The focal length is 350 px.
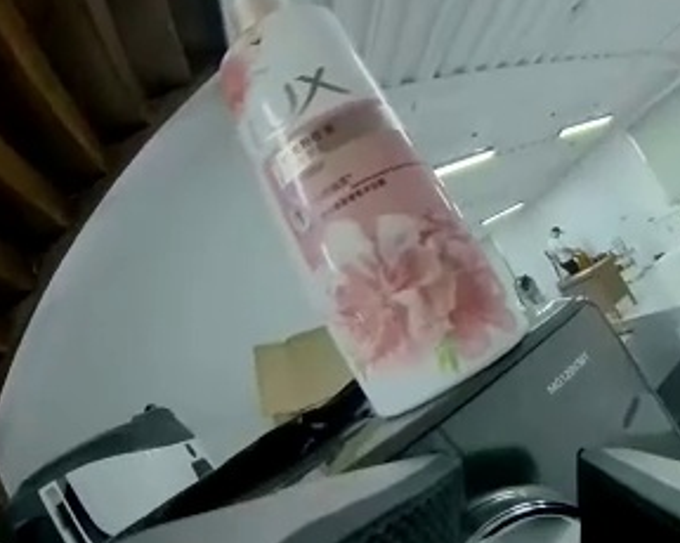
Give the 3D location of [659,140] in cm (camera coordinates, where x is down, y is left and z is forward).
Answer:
(-234.5, -491.1, 397.9)

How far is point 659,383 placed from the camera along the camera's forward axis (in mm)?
443

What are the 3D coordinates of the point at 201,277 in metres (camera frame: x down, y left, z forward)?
(0.021, 0.565, 1.566)

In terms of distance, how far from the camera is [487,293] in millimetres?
125

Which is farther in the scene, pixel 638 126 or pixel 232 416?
pixel 638 126

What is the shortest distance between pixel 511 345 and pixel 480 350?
13mm

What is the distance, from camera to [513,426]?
108 mm

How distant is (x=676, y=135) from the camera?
367.9cm

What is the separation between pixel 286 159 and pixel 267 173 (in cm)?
1.3

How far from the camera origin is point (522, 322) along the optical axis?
4.96 inches

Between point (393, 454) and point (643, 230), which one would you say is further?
point (643, 230)

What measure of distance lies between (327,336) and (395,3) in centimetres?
195.5

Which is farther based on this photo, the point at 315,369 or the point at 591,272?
the point at 591,272

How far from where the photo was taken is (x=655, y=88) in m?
3.686

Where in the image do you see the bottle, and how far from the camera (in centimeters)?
(371, 232), 13.4 centimeters

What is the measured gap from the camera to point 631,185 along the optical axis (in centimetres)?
434.0

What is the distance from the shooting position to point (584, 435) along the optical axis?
0.350 feet

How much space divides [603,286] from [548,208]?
224.8cm
